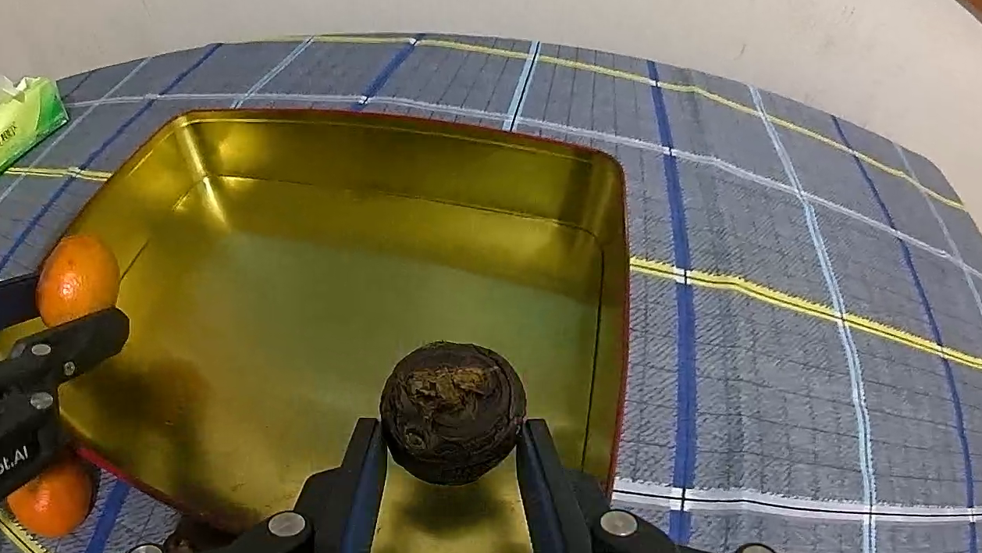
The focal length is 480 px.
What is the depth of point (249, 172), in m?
0.24
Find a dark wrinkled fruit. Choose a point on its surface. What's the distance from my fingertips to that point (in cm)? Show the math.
Where the fingertips would meet: pixel (452, 442), depth ≈ 12.9 cm
Dark wrinkled fruit: pixel (453, 414), depth ≈ 10.9 cm
Ahead = object depth − fingertip depth = 10.9 − 12.9 = -2.0 cm
Right of the fingertips ≈ 0.0 cm
Down from the fingertips ≈ -1.2 cm
Straight-line distance = √(ahead² + right² + down²) = √((-2.0)² + 0.0² + (-1.2)²) = 2.3 cm
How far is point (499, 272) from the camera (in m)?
0.21
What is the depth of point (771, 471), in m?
0.15
